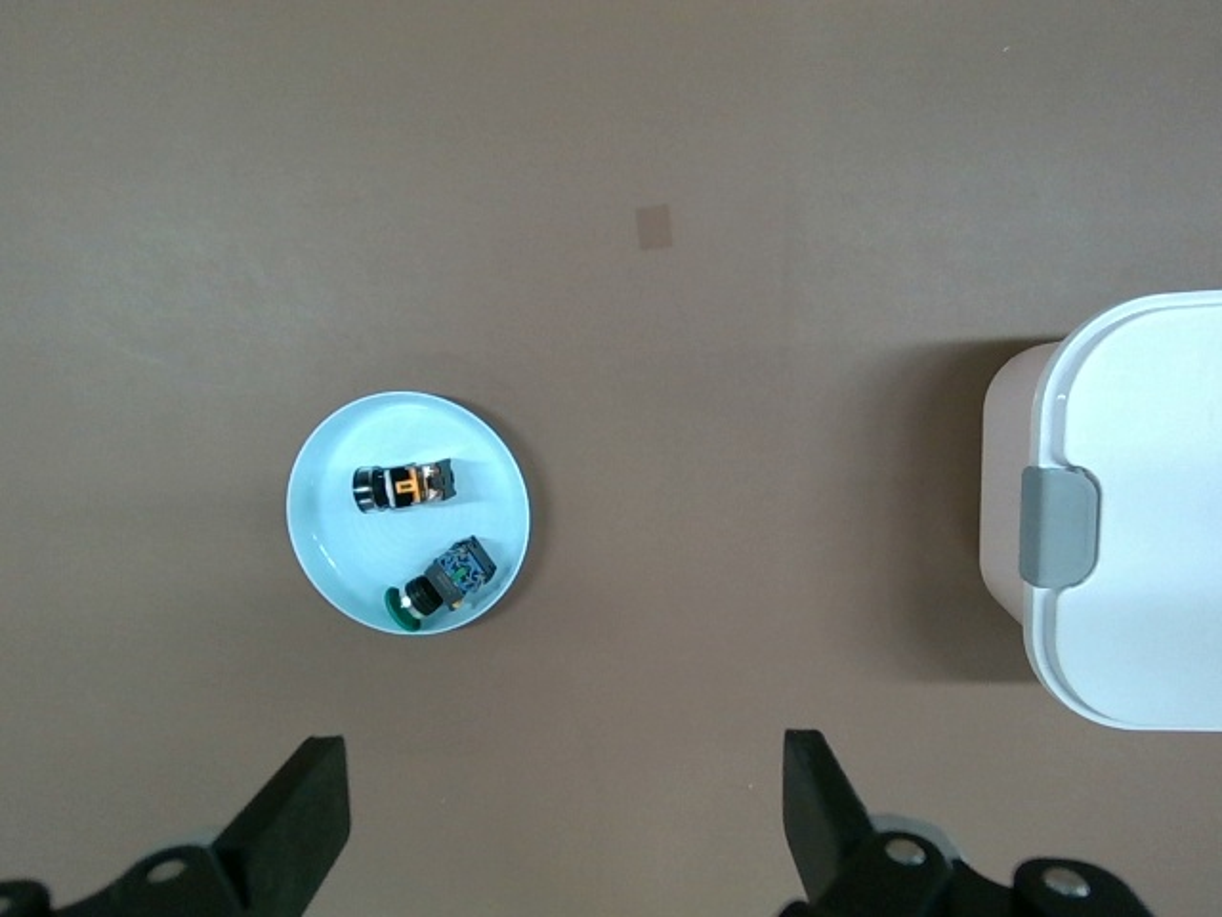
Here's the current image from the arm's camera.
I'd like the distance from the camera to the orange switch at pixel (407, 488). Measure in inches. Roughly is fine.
21 in

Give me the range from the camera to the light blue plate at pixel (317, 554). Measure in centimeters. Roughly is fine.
57 cm

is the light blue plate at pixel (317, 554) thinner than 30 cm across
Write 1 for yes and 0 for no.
1

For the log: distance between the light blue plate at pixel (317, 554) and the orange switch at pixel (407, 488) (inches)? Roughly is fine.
4 in

